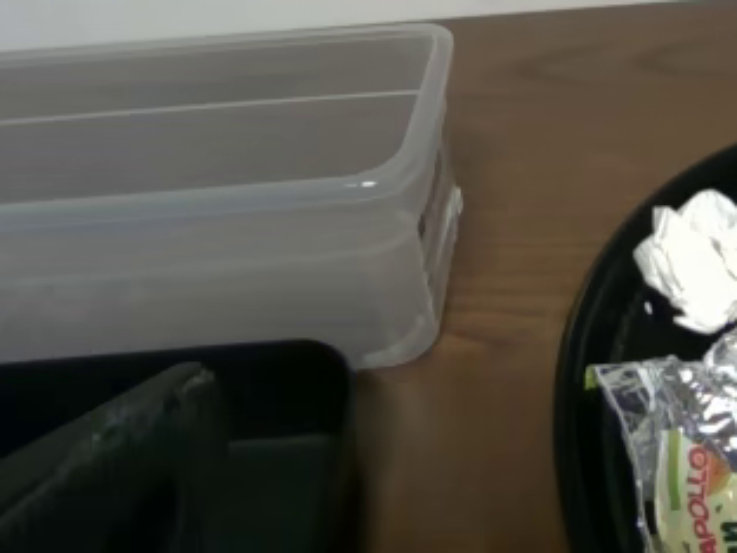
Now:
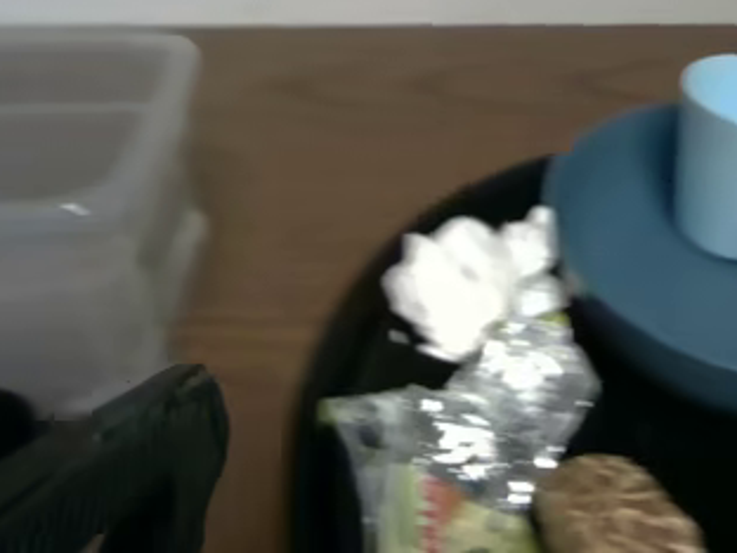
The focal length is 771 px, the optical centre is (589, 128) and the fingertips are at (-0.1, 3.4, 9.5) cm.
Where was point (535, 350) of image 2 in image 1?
out of view
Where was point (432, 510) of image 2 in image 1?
[701, 478]
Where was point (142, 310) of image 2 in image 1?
[422, 276]
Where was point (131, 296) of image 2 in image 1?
[414, 263]
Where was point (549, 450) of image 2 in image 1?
out of view
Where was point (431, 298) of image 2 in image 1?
[681, 271]
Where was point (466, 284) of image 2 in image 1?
[716, 257]
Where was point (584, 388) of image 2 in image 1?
out of view
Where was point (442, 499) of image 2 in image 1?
[710, 469]
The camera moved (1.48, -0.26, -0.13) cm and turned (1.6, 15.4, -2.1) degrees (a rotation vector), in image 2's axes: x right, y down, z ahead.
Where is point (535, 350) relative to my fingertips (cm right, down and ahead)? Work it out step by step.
Same point in image 1: out of view, so can't triangulate
Estimated depth ≈ 29.3 cm
Right of the camera = (x - centre x) * depth / focal length = (535 - 589) * 29.3 / 771 = -2.1 cm
Down from the camera = (y - centre y) * depth / focal length = (350 - 128) * 29.3 / 771 = 8.4 cm
Offset = (right, down, depth) - fingertips = (-2.1, 8.4, 29.3) - (-0.1, 3.4, 9.5) = (-2.0, 5.0, 19.8) cm
Between the fingers? no
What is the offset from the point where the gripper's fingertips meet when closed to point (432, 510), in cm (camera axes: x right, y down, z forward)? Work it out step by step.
Same point in image 1: (701, 478)
Lens distortion: small
With the camera's turn undone = (701, 478) rotated by (-1.6, -15.4, 2.1) degrees = (479, 504)
Parallax in x = 479 - 432 = 47 px
Pixels from centre = 479 - 589 = -110 px
Depth = (focal length * move right - pixels from centre * move ahead) / parallax = (771 * 1.48 - (-110) * (-0.13)) / 47 = (1141.08 - 14.3) / 47 = 1126.78 / 47 = 24.0 cm
Right of the camera = (x - centre x) * depth / focal length = (432 - 589) * 24.0 / 771 = -4.9 cm
Down from the camera = (y - centre y) * depth / focal length = (510 - 128) * 24.0 / 771 = 11.9 cm
Offset = (right, down, depth) - fingertips = (-4.9, 11.9, 24.0) - (-0.1, 3.4, 9.5) = (-4.8, 8.5, 14.5) cm
Between the fingers? no
